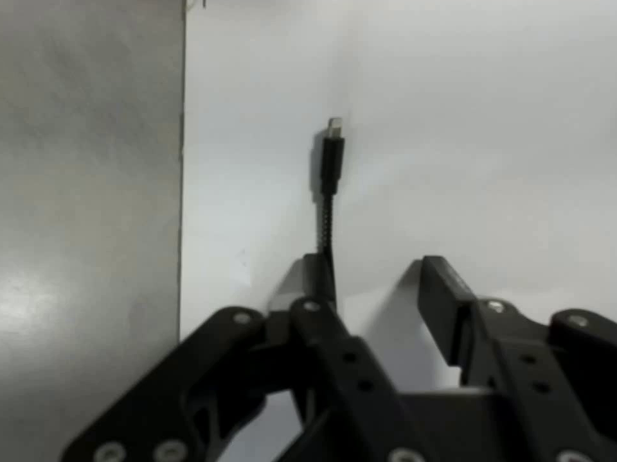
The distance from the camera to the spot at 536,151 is 7 inches.
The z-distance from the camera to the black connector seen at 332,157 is 6 inches.
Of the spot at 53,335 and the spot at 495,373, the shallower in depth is the spot at 495,373.
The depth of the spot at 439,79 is 7 inches.
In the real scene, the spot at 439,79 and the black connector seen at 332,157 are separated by 2 inches, point to point.
